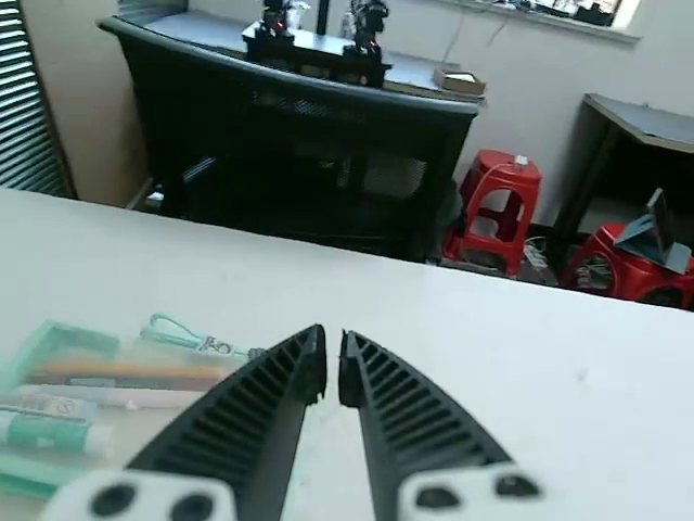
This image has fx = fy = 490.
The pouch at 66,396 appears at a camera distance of 346mm.
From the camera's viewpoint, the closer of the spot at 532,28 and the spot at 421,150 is the spot at 421,150.
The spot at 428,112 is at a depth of 599mm.
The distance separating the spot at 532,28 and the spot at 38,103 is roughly 1726mm.
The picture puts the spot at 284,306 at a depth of 465mm.
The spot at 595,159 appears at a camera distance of 2022mm.
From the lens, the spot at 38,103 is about 1060mm away.
